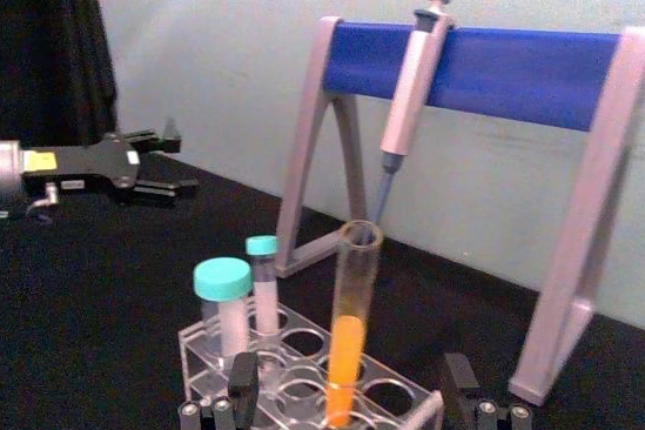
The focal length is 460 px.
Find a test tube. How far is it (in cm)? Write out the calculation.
Position in the image: (260, 247)
Edge pixels: (261, 235), (263, 333)
Apparent size = √((263 - 261)² + (333 - 235)²) = 98 px
Real size ≈ 6.9 cm
Distance = focal length · real size / apparent size = 460 · 6.9 / 98 = 32.4 cm
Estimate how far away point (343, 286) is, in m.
0.221
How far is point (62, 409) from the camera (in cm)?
33.8
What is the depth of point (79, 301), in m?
0.464
